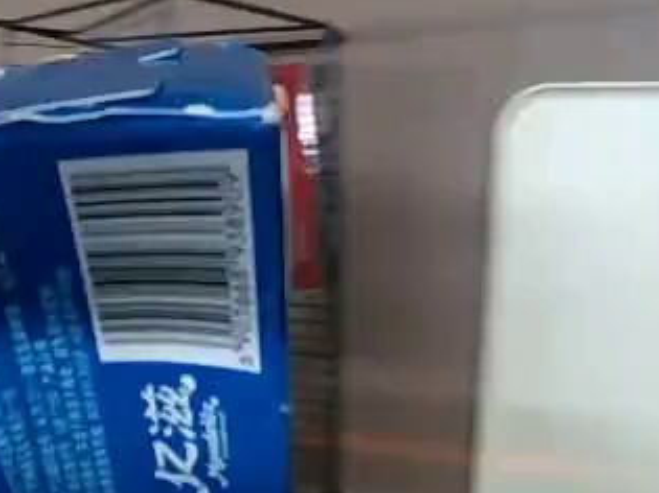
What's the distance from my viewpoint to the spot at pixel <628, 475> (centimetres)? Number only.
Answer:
58.8
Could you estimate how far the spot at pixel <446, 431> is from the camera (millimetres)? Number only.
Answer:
613
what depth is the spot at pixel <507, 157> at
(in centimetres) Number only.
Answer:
58.2
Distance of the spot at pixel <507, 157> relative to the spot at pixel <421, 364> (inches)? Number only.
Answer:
6.3
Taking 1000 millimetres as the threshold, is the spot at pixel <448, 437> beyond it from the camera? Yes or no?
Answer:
no
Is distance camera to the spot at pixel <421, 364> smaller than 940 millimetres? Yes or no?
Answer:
yes
